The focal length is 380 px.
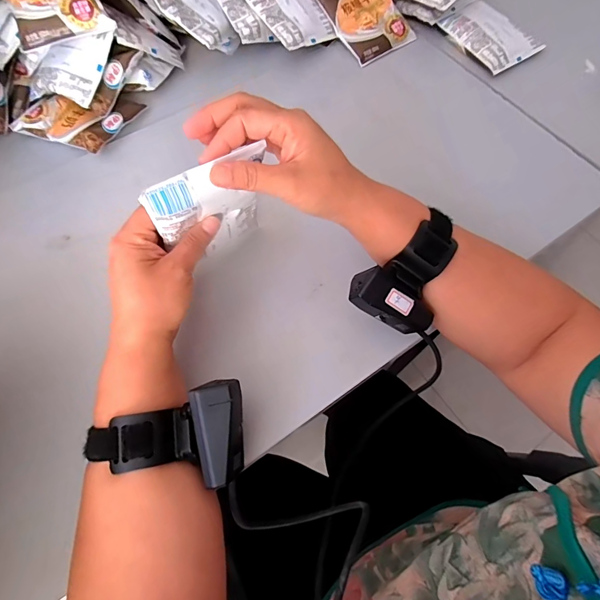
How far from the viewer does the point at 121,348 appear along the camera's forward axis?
27.7 cm

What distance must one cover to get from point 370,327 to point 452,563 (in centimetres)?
18.4

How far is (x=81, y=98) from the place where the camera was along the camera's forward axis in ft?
1.407

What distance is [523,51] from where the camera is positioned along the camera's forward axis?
0.487 m

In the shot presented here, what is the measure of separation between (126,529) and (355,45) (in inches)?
22.67

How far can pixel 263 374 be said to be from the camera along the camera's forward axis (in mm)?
348

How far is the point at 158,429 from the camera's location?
26.4 centimetres

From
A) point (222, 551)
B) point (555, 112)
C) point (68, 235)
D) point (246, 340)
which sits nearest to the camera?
point (222, 551)

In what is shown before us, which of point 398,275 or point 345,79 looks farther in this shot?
point 345,79

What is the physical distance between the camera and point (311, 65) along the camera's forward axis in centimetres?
50.8

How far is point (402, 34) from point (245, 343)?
478 mm

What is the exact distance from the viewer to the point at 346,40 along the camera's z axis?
503mm

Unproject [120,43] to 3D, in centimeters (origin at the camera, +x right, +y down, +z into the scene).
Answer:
(-20.3, -29.1, 42.5)

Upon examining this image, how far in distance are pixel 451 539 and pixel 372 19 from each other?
0.601 meters

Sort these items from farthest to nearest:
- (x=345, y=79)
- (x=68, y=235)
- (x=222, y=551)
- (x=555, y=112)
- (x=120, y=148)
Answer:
1. (x=555, y=112)
2. (x=345, y=79)
3. (x=120, y=148)
4. (x=68, y=235)
5. (x=222, y=551)

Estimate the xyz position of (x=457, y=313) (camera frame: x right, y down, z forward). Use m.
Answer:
(0.132, 0.011, 0.310)

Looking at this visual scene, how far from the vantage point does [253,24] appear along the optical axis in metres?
0.489

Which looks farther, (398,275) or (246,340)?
(246,340)

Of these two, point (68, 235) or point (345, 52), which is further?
point (345, 52)

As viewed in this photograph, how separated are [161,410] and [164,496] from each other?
54 mm

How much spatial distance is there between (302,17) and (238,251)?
1.131 feet

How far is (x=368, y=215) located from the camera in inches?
11.31

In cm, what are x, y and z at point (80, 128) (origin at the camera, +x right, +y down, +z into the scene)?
(-25.6, -20.3, 44.7)
